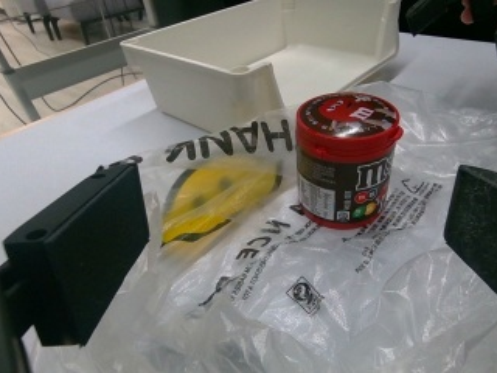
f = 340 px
Horizontal centring requires the jar to move toward the left.
The vertical direction in the picture that takes the jar to the bag @ (317, 311) is down.
